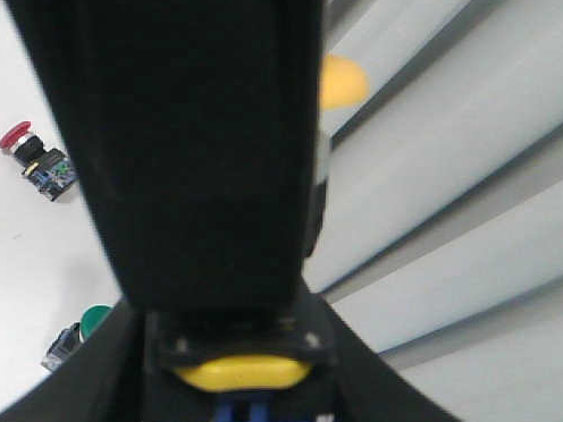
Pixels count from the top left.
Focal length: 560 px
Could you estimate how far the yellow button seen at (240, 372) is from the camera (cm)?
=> 8.5 cm
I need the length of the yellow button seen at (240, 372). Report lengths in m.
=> 0.020 m
